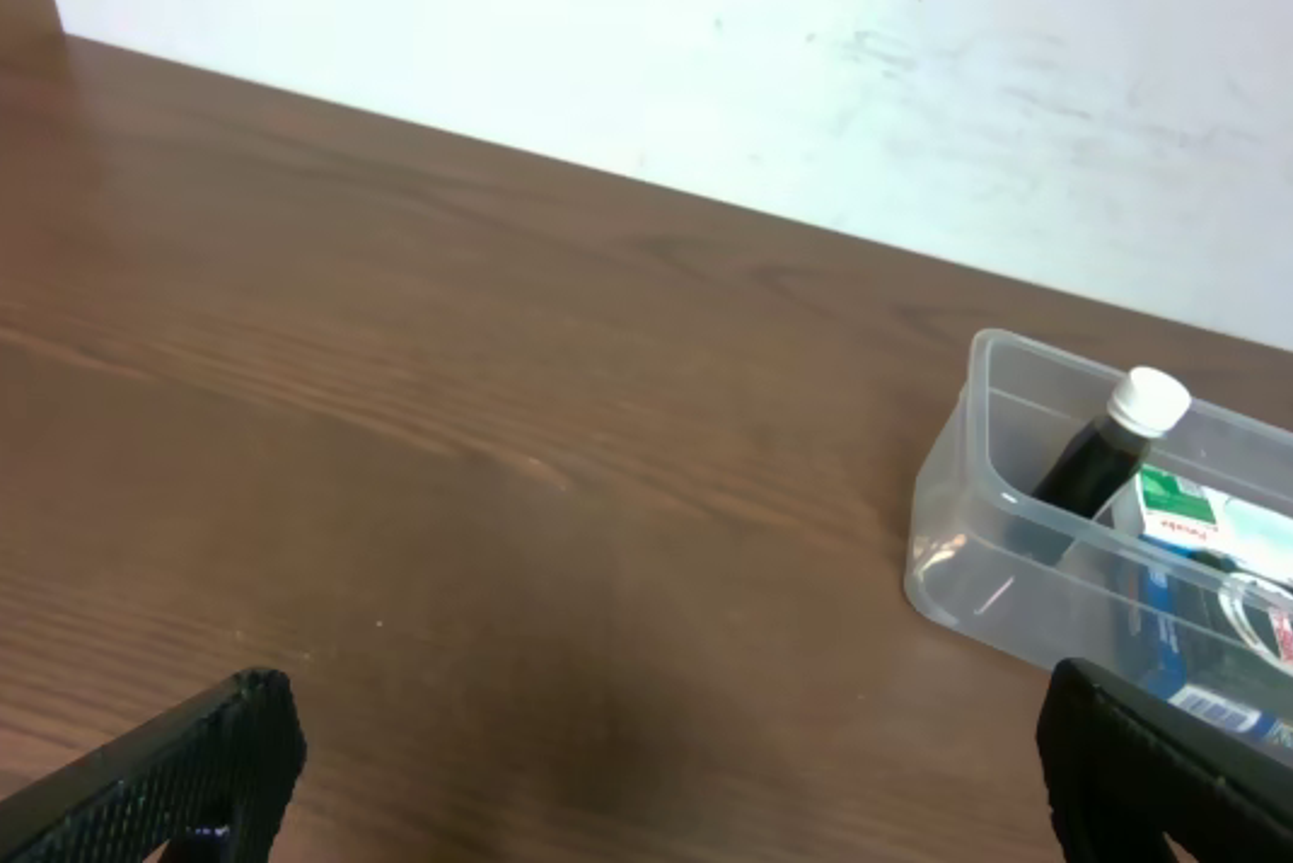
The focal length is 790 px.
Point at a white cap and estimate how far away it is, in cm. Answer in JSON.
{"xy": [1154, 402], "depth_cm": 35.9}
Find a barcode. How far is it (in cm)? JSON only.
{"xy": [1243, 716], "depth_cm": 35.4}
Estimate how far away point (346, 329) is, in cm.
45.5
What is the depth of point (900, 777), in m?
0.327
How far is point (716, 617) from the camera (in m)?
0.365
